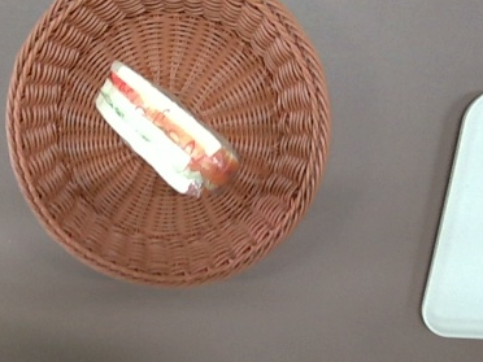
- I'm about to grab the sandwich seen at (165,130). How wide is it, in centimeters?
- Approximately 5.3 centimeters.
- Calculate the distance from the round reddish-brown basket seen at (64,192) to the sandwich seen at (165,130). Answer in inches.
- Approximately 5.8 inches.
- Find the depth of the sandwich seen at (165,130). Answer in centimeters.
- Approximately 41.0 centimeters.
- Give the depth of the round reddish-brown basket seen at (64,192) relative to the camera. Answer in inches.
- Approximately 19.9 inches.
